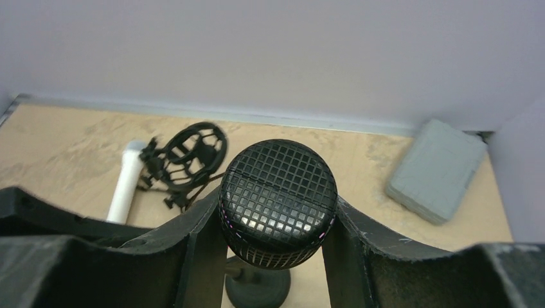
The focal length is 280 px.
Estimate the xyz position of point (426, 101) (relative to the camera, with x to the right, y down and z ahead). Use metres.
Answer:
(0.296, -0.113, 0.552)

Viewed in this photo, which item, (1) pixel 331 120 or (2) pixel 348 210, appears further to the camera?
(1) pixel 331 120

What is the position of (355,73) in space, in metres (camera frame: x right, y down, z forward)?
(0.145, -0.157, 0.518)

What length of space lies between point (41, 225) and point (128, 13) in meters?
0.451

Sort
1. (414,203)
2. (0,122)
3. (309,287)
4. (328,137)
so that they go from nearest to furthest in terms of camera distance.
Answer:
(309,287)
(414,203)
(328,137)
(0,122)

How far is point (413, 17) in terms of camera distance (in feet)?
1.354

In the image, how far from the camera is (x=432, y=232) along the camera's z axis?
1.644 ft

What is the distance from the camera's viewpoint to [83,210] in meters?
0.544

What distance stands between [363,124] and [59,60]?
0.676 metres

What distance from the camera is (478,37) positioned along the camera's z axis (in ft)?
1.395

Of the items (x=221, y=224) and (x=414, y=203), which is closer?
(x=221, y=224)

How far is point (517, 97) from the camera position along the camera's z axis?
514 mm

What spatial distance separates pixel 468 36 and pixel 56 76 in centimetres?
83.6

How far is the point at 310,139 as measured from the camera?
612 millimetres

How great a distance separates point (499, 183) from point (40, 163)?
3.182ft

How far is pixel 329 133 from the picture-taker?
0.617 meters

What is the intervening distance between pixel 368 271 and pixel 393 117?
596 millimetres

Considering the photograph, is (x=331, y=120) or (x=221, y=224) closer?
(x=221, y=224)

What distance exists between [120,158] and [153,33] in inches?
10.80

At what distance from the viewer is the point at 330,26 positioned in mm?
445

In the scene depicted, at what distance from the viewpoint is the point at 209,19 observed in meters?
0.461

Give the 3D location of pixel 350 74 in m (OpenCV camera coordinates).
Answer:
(0.137, -0.157, 0.522)

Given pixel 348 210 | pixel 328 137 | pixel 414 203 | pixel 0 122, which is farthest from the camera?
pixel 0 122
